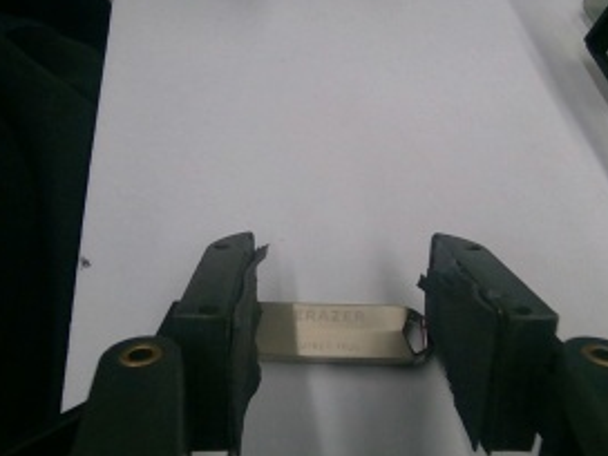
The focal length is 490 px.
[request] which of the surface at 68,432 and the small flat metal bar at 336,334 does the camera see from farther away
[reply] The small flat metal bar at 336,334 sits farther back.
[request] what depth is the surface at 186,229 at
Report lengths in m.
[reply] I'd say 0.123 meters.
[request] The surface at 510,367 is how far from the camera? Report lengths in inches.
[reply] Estimated at 2.5 inches.
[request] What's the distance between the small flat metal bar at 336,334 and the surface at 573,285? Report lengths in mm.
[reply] Approximately 63 millimeters.
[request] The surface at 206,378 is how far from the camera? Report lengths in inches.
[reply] I'd say 2.6 inches.
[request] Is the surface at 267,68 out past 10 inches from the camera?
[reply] No
